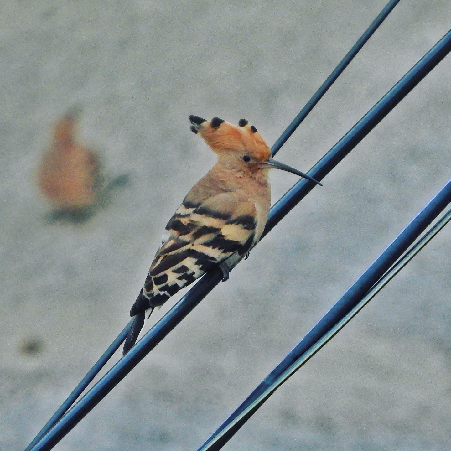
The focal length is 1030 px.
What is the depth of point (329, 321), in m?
0.599
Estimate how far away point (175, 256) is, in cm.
85.8
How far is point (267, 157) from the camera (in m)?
0.922
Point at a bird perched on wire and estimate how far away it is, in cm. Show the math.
Pixel: (211, 216)
Edges: (125, 353), (258, 133)
Size in pixels = sqrt((258 - 125)**2 + (353 - 133)**2) = 257 px
Real size ~ 22.0 cm
Depth = focal length * real size / size in pixels = 1030 * 22.0 / 257 = 88.2 cm
